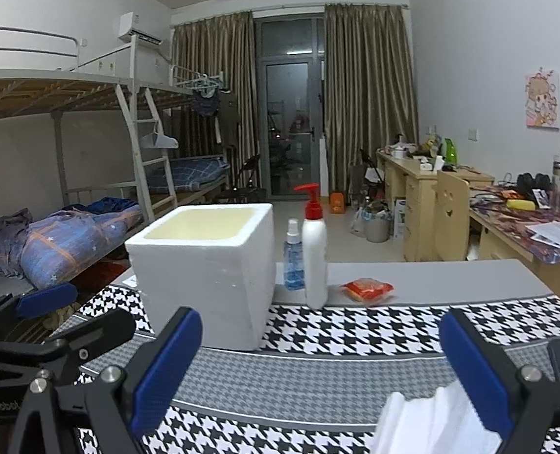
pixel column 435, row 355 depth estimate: 33.4 centimeters
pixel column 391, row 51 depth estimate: 321.2 centimeters
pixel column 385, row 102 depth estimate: 344.9 centimeters
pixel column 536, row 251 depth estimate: 56.0 centimeters
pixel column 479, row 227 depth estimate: 96.6 centimeters
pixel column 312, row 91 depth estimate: 374.3 centimeters
